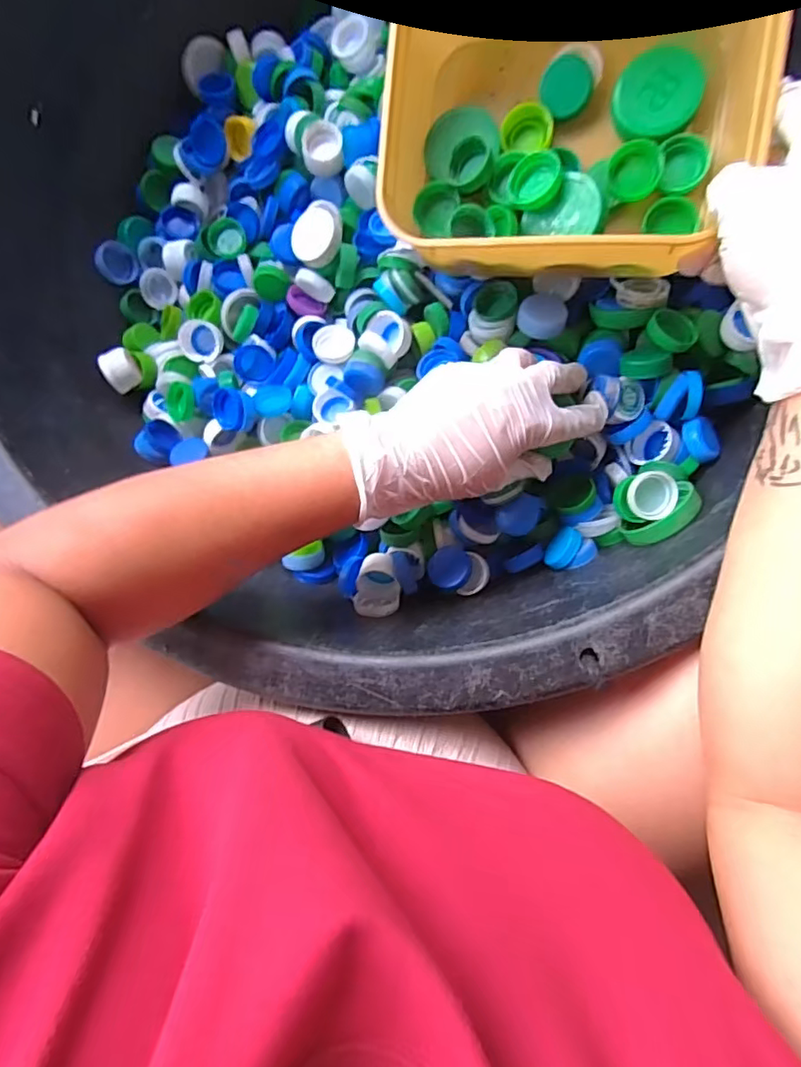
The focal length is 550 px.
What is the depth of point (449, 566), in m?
0.387
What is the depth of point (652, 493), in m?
0.354
